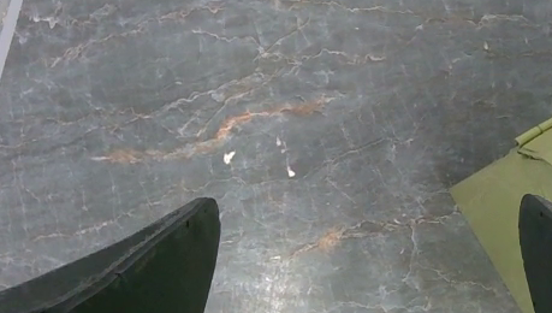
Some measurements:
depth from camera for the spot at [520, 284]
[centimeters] 32.5
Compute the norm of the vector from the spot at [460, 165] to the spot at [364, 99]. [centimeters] 8.7
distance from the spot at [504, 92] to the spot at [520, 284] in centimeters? 14.4
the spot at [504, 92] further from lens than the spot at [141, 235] yep
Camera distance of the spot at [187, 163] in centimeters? 40.4
